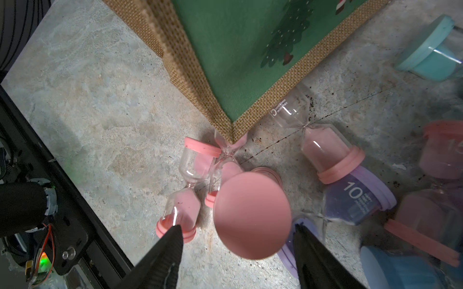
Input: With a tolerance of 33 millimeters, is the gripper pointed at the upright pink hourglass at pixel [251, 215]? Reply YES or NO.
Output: YES
